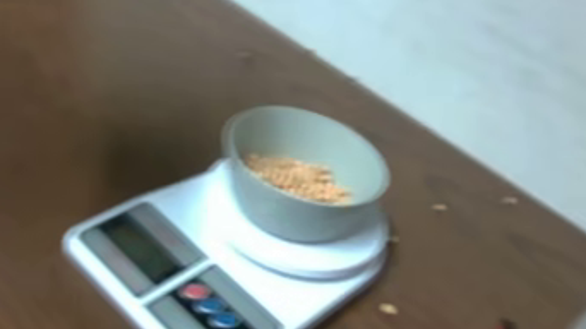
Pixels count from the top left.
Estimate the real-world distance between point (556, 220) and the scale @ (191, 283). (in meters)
That's roughly 0.429 meters.
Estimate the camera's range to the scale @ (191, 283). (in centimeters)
Maybe 35.9 centimeters.
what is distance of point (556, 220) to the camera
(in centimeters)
59.4 centimeters, roughly.
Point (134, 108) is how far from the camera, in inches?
Looks like 21.7 inches.
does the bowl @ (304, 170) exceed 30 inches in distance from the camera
No.
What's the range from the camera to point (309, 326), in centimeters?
I'd say 36.1 centimeters.
